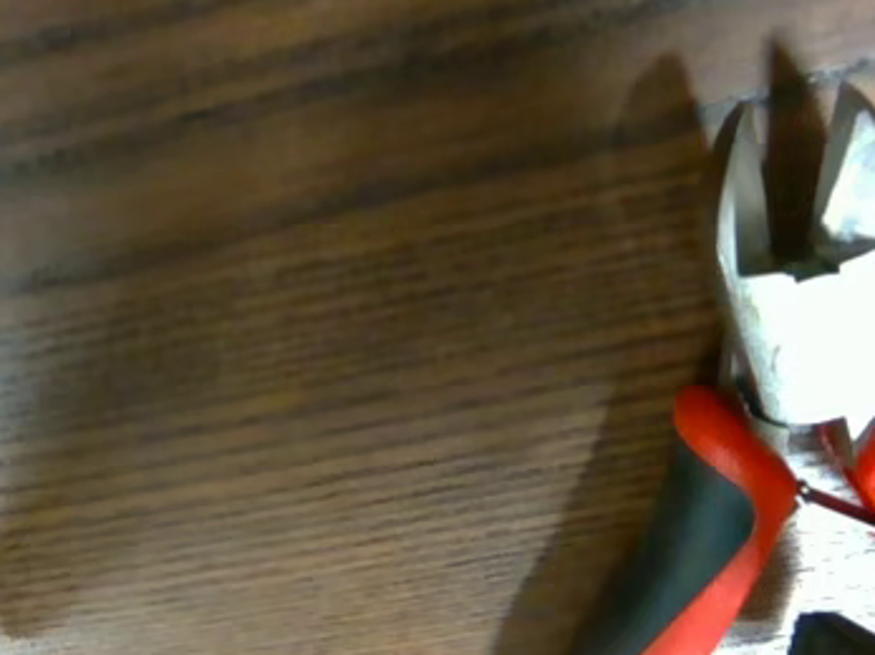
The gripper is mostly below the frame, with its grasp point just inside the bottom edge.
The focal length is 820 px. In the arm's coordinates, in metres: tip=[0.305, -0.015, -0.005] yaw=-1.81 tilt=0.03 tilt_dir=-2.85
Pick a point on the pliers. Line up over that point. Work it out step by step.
Pliers: at (823, 376)
Where the gripper would land: (384, 615)
Offset right in the picture ~ 0.040 m
Offset up in the picture ~ 0.039 m
Picture right, in the arm's axes = (cos(yaw), sin(yaw)) = (cos(-1.81), sin(-1.81)) = (-0.237, -0.972)
Picture up, in the arm's axes = (-sin(yaw), cos(yaw)) = (0.972, -0.237)
Move = offset right * picture right + offset up * picture up = 0.040 * (-0.237, -0.972) + 0.039 * (0.972, -0.237) = (0.028, -0.048) m
Target = tip + move = (0.305, -0.015) + (0.028, -0.048) = (0.333, -0.063) m
Length of the move = sqrt(0.028**2 + (-0.048)**2) = 0.056 m
Lined up to begin with (within 0.02 m)? 0.056 >= 0.02, so no
